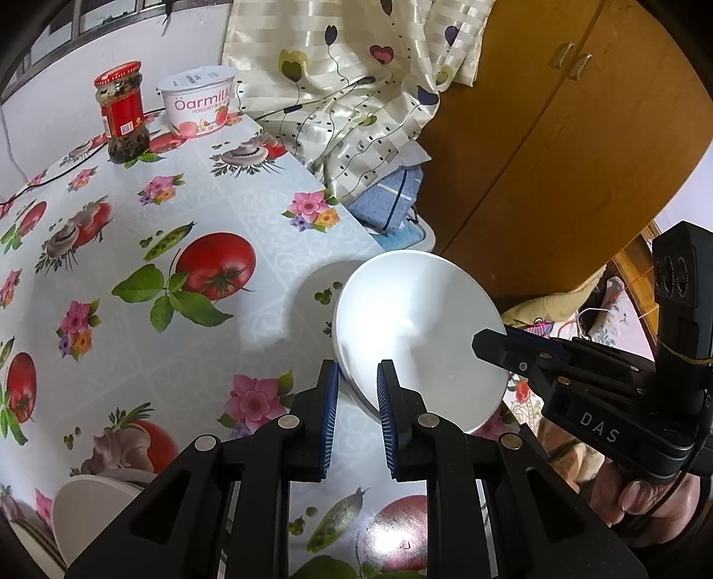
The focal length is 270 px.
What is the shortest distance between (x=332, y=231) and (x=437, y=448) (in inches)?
8.13

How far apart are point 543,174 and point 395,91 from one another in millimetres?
465

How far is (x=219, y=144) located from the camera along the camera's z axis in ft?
0.915

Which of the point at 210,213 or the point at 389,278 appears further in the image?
the point at 210,213

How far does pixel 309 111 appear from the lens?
409 millimetres

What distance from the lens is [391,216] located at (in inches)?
24.40

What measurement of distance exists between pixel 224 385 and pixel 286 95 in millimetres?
507

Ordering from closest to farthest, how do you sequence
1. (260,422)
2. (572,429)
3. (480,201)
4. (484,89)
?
(572,429) < (260,422) < (484,89) < (480,201)

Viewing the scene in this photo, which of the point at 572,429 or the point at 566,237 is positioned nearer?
the point at 572,429

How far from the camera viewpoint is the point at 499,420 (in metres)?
0.189

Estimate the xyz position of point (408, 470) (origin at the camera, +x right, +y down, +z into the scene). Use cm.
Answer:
(1.5, 4.7, 6.4)

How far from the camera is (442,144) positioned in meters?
0.756

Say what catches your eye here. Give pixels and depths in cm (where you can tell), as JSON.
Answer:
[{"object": "white plate", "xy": [419, 338], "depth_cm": 18.1}, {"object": "bowl", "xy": [84, 508]}]

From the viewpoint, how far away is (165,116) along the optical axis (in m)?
0.302

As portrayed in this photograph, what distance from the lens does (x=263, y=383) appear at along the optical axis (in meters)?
0.166

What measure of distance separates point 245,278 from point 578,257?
2.665 ft

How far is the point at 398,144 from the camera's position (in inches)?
17.05

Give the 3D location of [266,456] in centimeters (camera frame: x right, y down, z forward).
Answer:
(-2.3, 4.1, 6.2)
